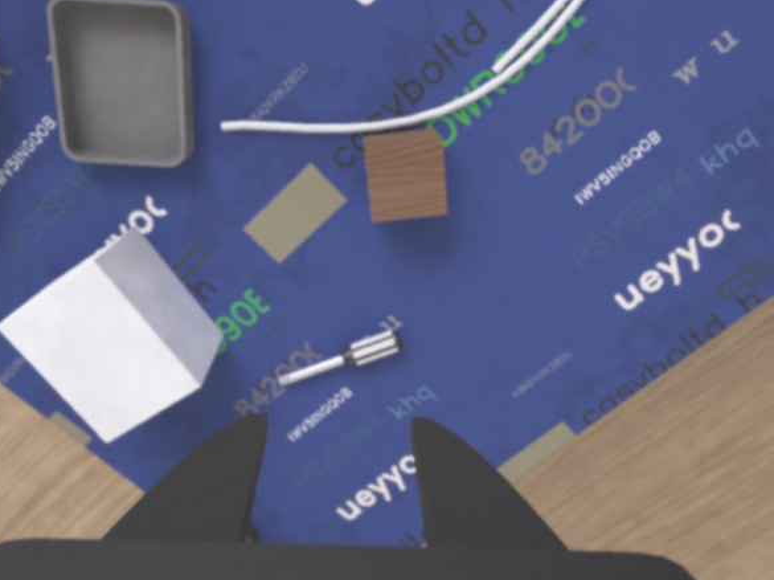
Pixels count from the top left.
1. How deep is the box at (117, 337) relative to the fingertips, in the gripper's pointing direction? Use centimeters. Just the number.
21.7
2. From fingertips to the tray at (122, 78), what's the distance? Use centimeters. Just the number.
33.7
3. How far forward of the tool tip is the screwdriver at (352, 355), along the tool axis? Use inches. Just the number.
11.0
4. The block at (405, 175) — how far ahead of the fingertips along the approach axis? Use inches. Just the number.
9.8
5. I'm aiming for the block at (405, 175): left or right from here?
right
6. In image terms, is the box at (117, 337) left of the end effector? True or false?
true
